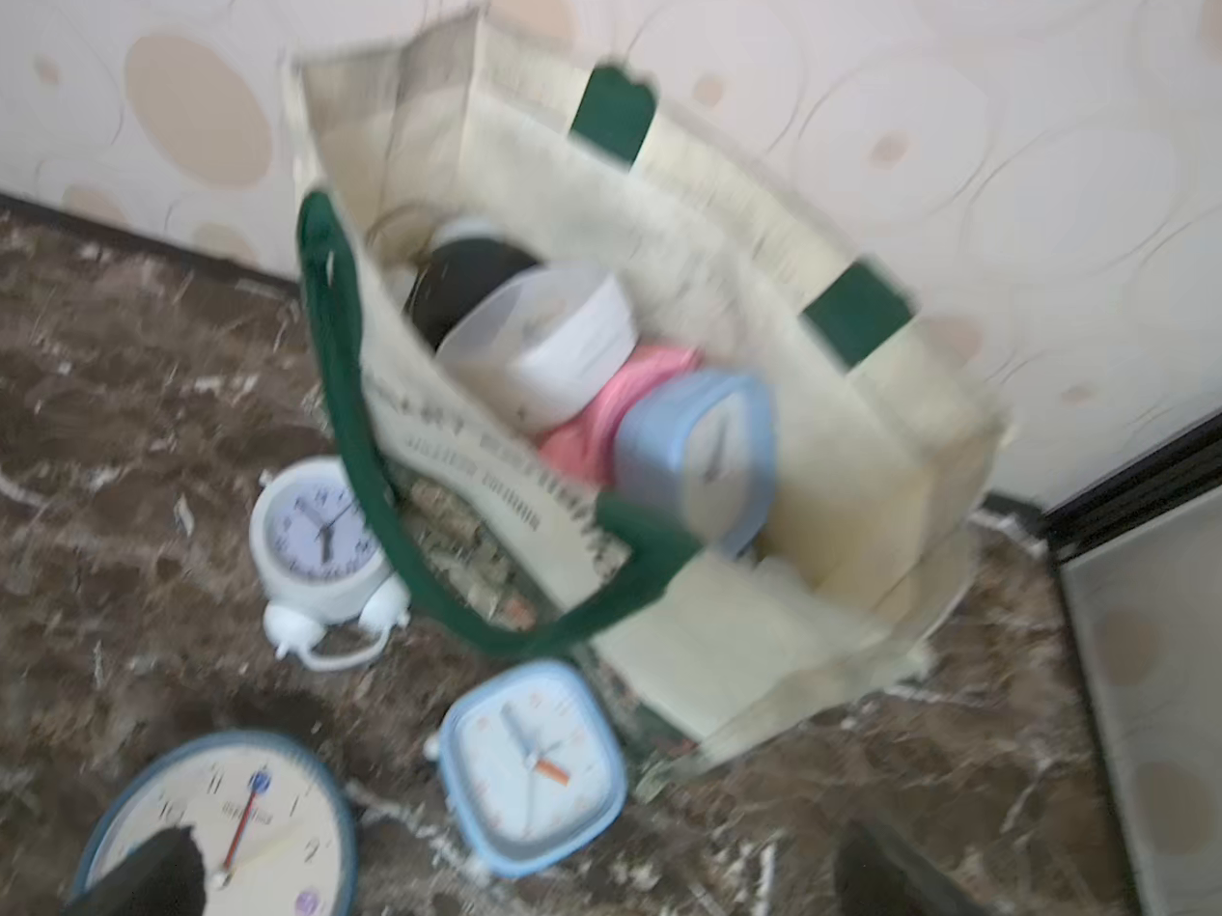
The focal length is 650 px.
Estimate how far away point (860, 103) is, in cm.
36.8
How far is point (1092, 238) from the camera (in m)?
0.395
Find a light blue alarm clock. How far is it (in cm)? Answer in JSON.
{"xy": [530, 755], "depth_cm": 35.1}
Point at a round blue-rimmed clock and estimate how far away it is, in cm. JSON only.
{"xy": [260, 803], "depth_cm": 32.2}
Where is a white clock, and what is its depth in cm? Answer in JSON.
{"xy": [318, 554], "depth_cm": 39.0}
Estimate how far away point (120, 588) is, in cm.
39.0
